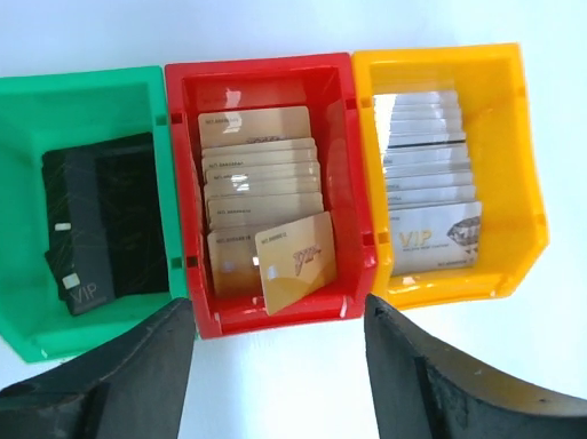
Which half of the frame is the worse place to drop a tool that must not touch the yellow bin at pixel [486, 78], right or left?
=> right
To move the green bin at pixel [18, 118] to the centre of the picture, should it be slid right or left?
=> right
